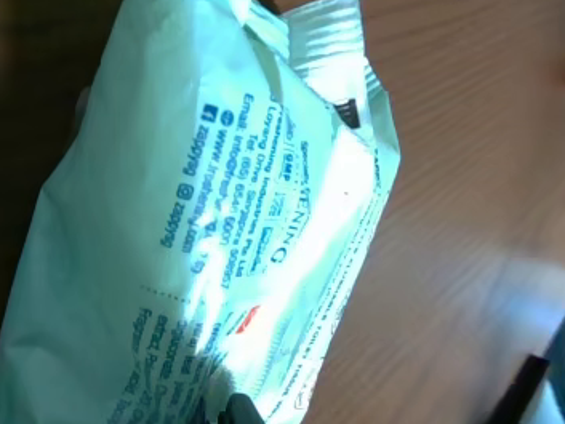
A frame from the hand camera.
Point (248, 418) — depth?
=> about 8.0 cm
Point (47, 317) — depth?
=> about 6.6 cm
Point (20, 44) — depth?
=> about 6.7 cm
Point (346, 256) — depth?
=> about 10.0 cm
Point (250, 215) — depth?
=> about 7.4 cm
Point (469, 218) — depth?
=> about 25.3 cm
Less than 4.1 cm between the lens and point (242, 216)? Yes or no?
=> no
